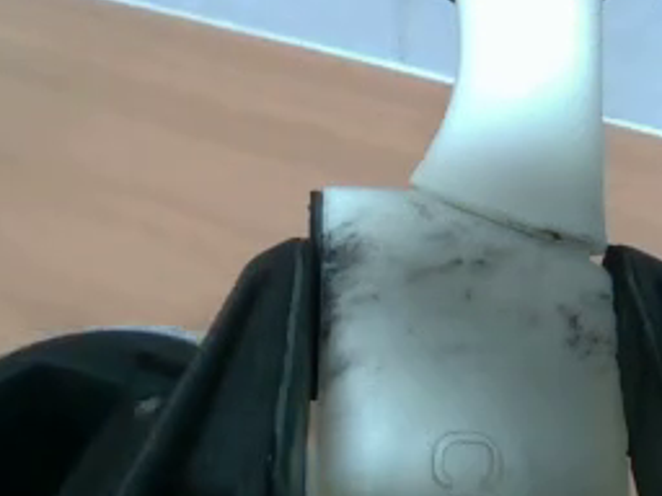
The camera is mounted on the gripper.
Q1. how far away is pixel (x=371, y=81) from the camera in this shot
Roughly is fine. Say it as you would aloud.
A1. Seven hundred fifty-three millimetres.

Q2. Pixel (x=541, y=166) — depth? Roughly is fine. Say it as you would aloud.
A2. One hundred eighteen millimetres.

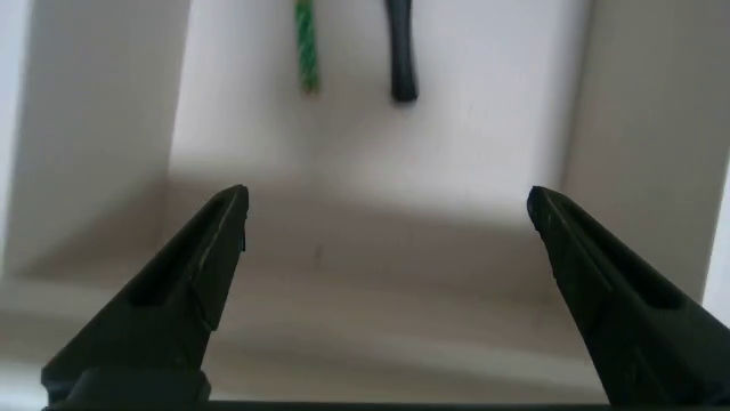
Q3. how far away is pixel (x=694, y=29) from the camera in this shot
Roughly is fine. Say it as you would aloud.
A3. Two hundred ten millimetres.

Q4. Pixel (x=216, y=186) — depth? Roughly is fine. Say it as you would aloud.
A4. Three hundred twenty-two millimetres.

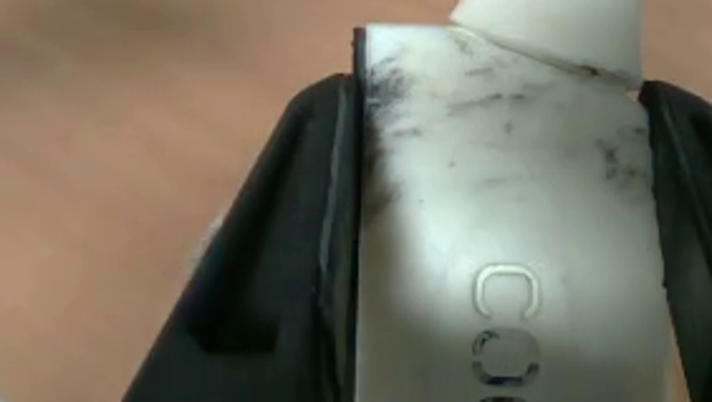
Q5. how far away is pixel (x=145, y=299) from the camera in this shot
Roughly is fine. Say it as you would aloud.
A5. Five hundred seventeen millimetres.

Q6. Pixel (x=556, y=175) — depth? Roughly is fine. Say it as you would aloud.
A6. One hundred eleven millimetres.

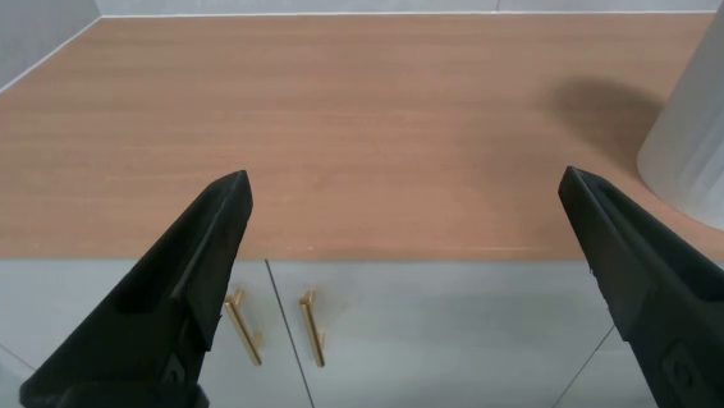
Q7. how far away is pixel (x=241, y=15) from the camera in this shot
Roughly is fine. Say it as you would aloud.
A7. Eight hundred thirty-six millimetres.

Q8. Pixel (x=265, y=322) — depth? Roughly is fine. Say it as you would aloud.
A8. Five hundred five millimetres.

